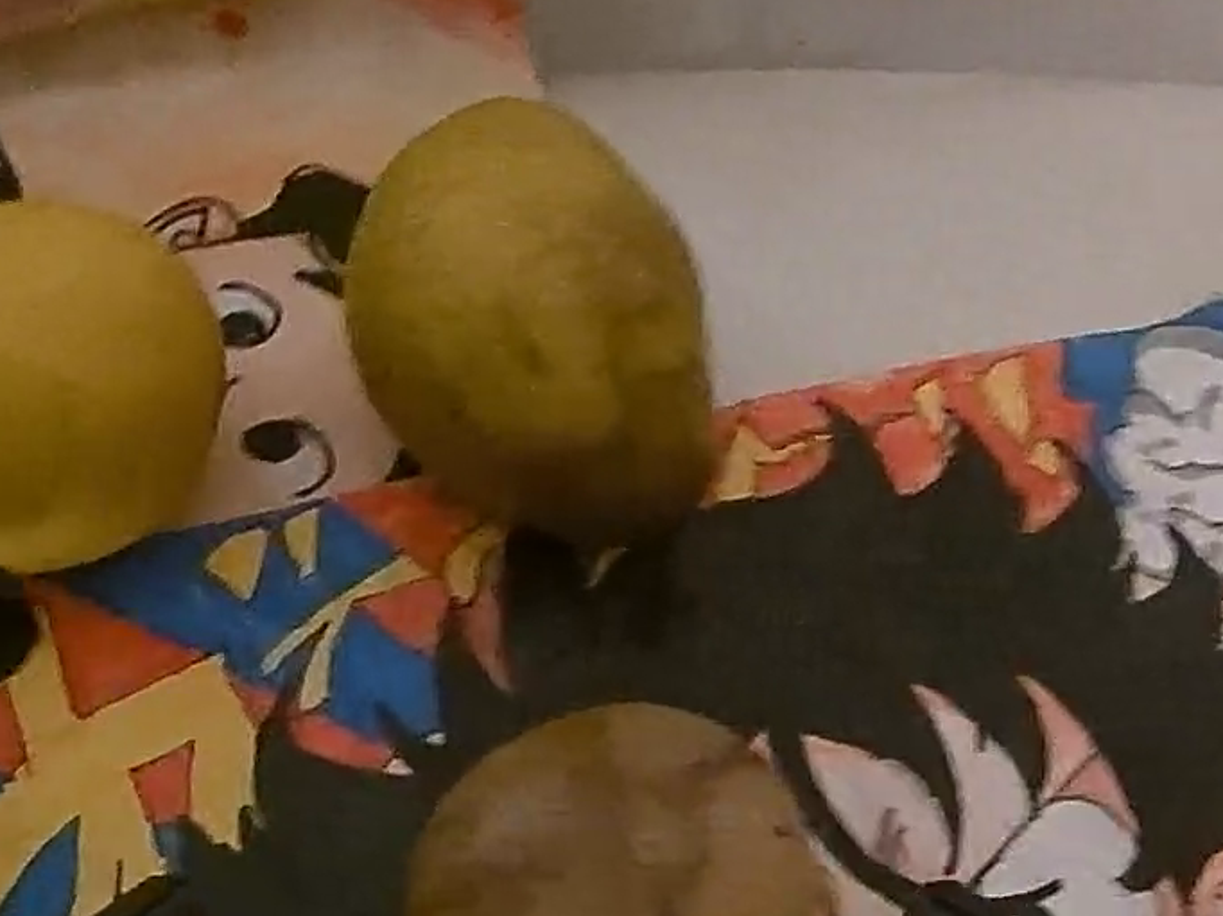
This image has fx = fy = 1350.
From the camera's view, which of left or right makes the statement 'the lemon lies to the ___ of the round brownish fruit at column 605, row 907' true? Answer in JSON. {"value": "left"}
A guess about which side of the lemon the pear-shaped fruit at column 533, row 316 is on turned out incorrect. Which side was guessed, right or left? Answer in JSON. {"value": "left"}
